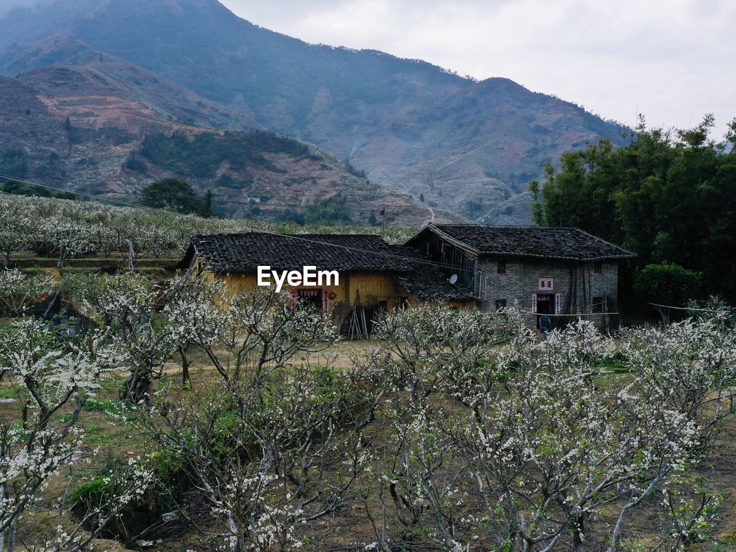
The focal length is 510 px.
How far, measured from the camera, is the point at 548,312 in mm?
30115

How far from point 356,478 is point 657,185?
28864 mm

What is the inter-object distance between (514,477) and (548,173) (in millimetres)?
35374

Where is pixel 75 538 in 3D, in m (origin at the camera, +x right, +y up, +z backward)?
(-3.63, -3.26, -6.28)

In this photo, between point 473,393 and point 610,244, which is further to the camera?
point 610,244

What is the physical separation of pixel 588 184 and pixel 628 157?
10.9 feet

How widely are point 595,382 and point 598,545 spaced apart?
33.8ft

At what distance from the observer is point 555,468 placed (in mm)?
7020

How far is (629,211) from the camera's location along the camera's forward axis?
32548 millimetres

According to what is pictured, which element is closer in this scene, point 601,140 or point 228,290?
point 228,290

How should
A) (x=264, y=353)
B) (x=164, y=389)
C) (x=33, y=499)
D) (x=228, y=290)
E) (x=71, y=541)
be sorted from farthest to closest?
(x=228, y=290) → (x=264, y=353) → (x=164, y=389) → (x=71, y=541) → (x=33, y=499)

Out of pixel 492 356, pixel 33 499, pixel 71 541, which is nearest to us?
pixel 33 499

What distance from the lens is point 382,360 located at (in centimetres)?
1359

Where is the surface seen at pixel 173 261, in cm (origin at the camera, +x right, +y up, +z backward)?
(-1482, 108, -3873)

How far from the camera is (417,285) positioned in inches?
1080

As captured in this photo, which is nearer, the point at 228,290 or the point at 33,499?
the point at 33,499

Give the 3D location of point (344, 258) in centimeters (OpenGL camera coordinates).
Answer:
(-132, 96, -2810)

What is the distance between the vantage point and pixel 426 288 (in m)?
27.2

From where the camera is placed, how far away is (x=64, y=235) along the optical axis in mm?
34160

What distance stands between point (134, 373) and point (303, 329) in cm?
482

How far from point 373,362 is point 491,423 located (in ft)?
14.2

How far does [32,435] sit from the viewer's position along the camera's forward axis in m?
6.13

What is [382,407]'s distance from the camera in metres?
16.1
